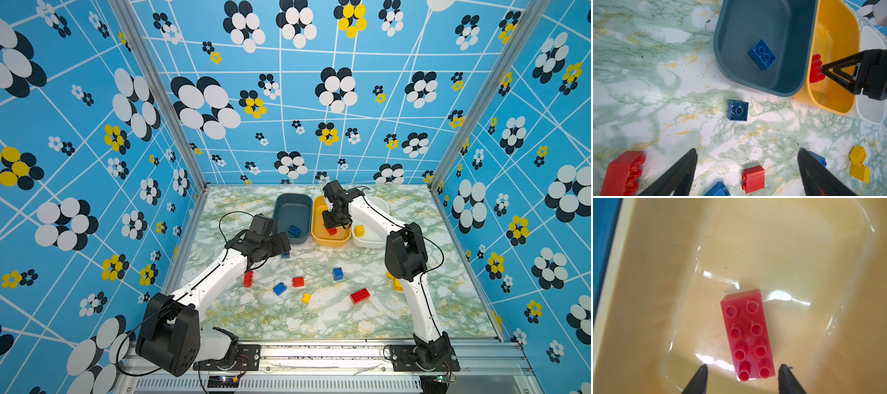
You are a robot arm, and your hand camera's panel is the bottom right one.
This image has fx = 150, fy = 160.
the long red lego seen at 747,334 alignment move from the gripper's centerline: right by 0.6 cm, then up by 0.3 cm
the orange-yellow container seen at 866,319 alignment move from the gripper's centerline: right by 9.1 cm, then up by 1.8 cm
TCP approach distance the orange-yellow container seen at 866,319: 2.6 cm
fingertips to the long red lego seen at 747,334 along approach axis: 2.8 cm
